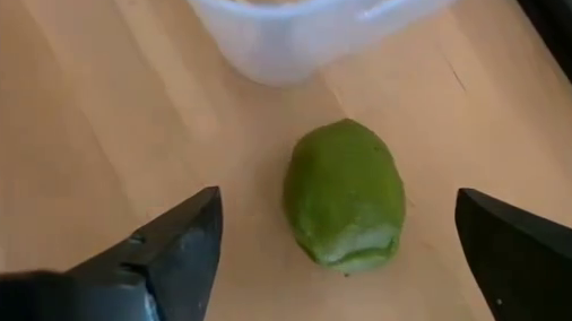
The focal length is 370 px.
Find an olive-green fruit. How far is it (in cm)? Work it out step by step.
Pixel: (345, 192)
Opposite edges: (316, 128), (372, 268)
Apparent size = √((372 - 316)² + (268 - 128)²) = 151 px
Real size ≈ 5.3 cm
Distance = focal length × real size / apparent size = 370 × 5.3 / 151 = 13.0 cm
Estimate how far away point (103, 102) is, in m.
0.15
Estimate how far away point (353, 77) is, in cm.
16.8
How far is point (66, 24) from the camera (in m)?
0.16
